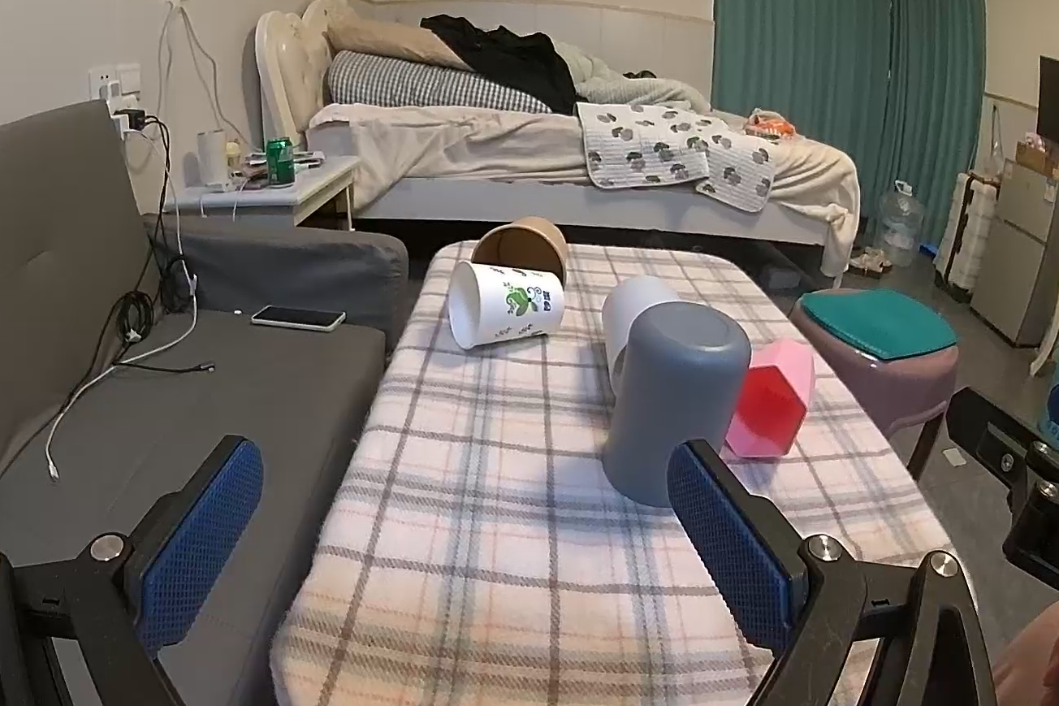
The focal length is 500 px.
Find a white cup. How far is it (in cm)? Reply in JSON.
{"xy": [497, 303], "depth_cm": 38.3}
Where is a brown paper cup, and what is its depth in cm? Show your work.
Position in the image: (533, 244)
Opposite edges: (485, 234), (567, 253)
Size in pixels = √((567 − 485)² + (253 − 234)²) = 84 px
Real size ≈ 7.6 cm
Distance = focal length × real size ÷ size in pixels = 500 × 7.6 ÷ 84 = 45.2 cm
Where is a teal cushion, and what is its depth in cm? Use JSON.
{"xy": [885, 325], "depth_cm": 52.7}
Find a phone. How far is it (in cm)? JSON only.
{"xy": [271, 318], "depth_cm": 86.6}
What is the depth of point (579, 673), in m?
0.167
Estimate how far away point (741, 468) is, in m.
0.276
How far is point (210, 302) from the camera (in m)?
0.898
